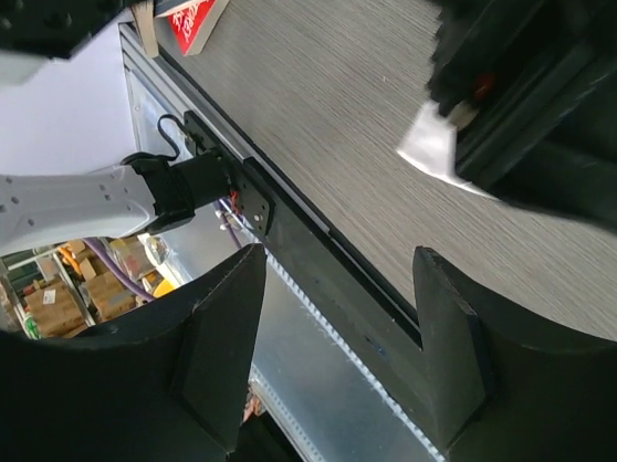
the red-spined book sideways distance from gripper: left: 15.9cm
the red-spined book approach-axis distance ahead of gripper: 34.6cm
